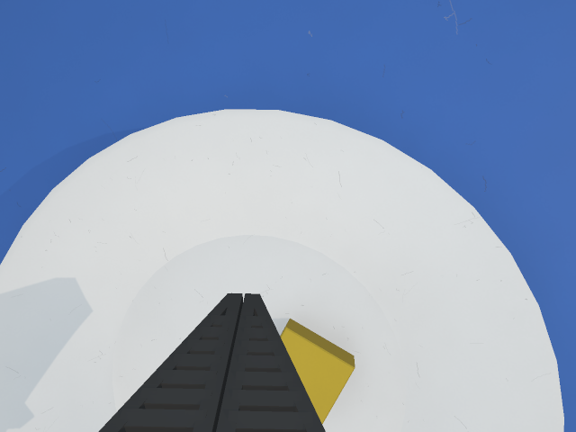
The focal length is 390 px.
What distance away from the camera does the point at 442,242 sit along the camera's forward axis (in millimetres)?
138

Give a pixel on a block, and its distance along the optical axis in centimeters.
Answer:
[318, 365], 14.6 centimeters

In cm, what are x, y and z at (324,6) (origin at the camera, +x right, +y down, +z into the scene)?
(1.5, -8.5, 16.1)

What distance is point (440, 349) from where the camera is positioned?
0.484 ft

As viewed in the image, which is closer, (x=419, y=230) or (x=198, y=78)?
(x=419, y=230)

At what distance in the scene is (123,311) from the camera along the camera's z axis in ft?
0.557

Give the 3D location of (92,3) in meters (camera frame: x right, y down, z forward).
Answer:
(-0.087, -0.094, 0.174)

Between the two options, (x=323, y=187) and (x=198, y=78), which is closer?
(x=323, y=187)

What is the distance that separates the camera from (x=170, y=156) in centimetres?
14.9

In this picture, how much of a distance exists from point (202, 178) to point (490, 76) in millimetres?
119

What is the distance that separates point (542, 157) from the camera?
0.150 meters

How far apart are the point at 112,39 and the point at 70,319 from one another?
0.123 metres

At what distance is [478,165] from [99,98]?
0.162 m

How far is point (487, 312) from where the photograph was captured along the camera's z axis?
0.136 meters

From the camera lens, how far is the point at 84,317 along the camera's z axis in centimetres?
16.7

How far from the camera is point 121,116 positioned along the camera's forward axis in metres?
0.173

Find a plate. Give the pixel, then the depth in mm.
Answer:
[286, 241], 160 mm

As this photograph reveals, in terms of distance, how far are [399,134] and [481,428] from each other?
0.113 metres
